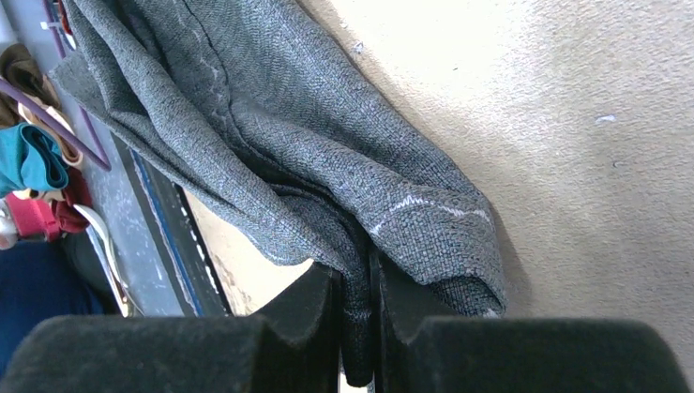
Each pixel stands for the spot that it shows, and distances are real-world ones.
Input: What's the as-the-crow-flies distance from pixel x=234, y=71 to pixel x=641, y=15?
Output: 139 mm
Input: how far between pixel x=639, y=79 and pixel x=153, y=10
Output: 193 mm
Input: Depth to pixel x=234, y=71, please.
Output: 169 mm
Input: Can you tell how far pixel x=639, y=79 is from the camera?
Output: 82 mm
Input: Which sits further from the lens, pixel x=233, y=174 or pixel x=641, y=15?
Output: Pixel x=233, y=174
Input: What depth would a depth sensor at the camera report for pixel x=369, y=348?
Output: 111 mm
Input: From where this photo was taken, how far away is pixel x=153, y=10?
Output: 189 mm
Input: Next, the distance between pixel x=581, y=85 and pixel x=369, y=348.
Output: 85 mm
